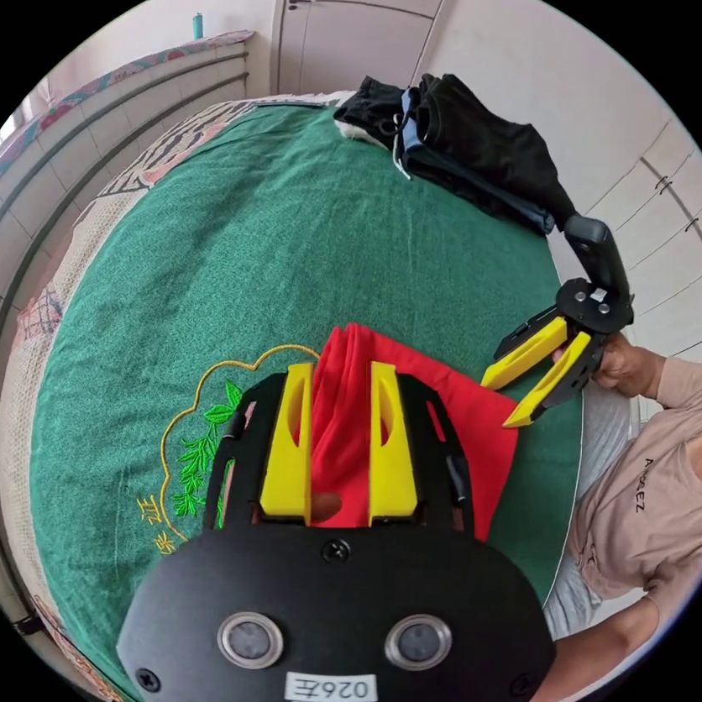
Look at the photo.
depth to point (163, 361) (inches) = 9.4
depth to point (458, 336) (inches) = 12.5
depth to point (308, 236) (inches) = 13.0
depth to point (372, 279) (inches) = 12.7
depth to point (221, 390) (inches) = 9.5
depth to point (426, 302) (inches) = 12.8
